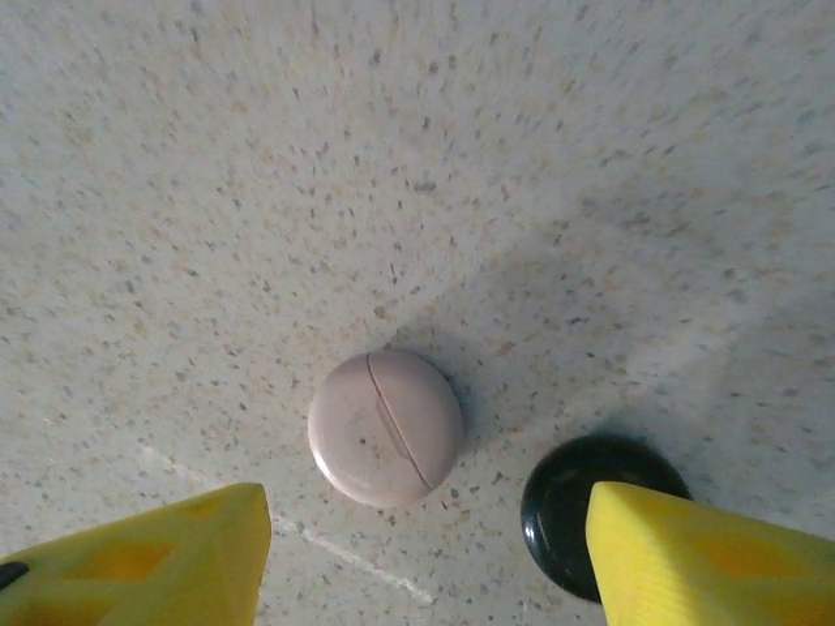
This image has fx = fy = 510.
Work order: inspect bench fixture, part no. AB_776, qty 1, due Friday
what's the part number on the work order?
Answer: AB_776
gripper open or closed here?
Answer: Open
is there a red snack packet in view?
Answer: No
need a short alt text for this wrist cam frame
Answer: Two round objects on a speckled surface, near yellow gripper fingers
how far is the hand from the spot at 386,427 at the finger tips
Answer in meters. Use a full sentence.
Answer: The gap between the jaw tips and the spot at 386,427 is about 0.061 meters.
